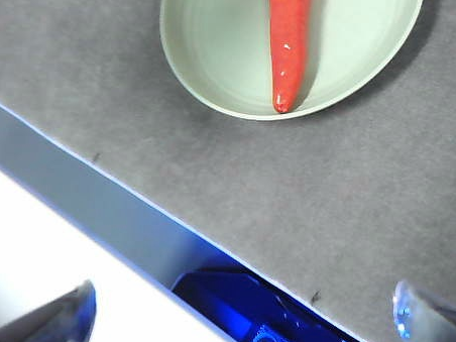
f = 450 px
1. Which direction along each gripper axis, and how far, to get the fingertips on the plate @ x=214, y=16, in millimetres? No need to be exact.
left 28 / up 83 / forward 299
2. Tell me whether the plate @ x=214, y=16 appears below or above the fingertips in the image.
above
